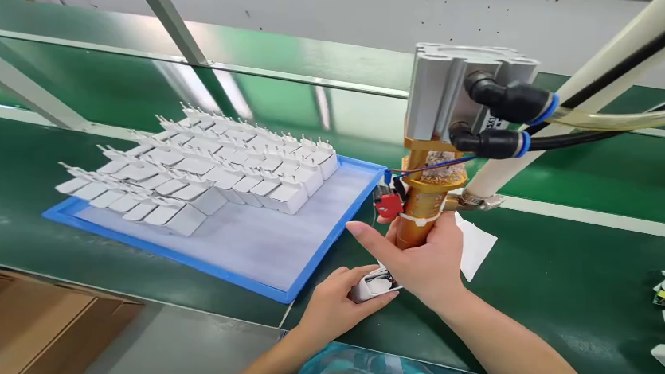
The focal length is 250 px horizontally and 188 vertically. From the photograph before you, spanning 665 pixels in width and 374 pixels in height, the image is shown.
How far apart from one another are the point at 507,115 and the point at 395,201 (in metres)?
0.095

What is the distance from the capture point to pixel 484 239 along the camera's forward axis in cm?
38.2

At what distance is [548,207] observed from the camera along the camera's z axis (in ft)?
1.286

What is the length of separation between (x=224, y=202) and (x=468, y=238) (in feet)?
1.467

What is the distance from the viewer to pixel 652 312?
25.7 centimetres

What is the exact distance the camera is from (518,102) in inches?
2.61

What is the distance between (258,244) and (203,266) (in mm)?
84

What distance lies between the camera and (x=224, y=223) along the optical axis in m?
0.471

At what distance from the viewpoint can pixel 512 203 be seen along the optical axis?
1.317 ft

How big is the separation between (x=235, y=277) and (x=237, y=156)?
0.278m

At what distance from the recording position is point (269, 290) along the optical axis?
1.125 feet

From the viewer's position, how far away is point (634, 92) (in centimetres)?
77.8

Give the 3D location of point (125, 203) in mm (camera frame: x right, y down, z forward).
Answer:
(-305, 40, 451)

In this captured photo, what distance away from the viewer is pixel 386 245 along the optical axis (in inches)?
7.06

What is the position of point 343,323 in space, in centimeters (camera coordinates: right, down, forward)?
(1.2, 20.5, 26.1)

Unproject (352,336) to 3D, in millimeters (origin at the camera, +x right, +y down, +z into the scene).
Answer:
(26, 271, 308)
